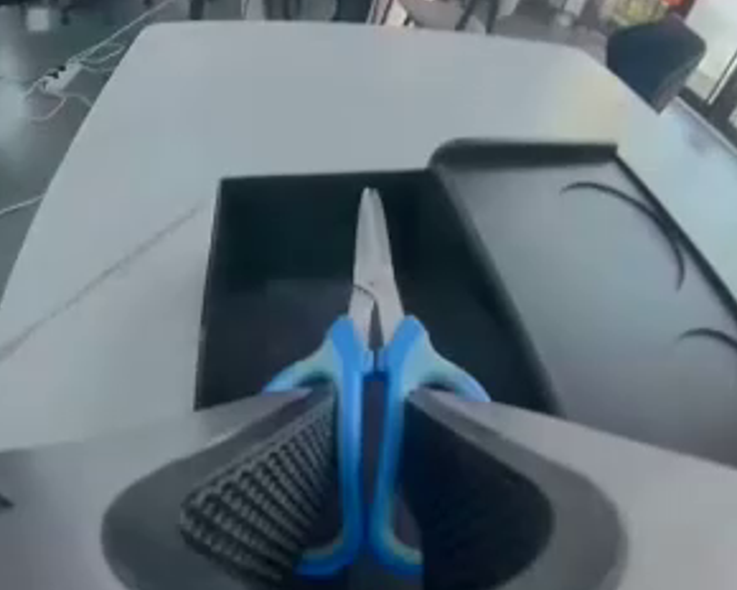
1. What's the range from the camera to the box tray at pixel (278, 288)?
Around 229 mm.
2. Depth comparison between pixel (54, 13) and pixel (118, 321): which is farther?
Pixel (54, 13), by depth.
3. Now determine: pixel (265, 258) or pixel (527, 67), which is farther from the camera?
Pixel (527, 67) is the more distant one.
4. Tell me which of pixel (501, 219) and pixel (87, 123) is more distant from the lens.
I'd go with pixel (87, 123).
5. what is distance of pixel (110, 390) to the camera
It's roughly 185 mm from the lens.
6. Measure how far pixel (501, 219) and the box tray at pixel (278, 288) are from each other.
Roughly 133 mm in a straight line.
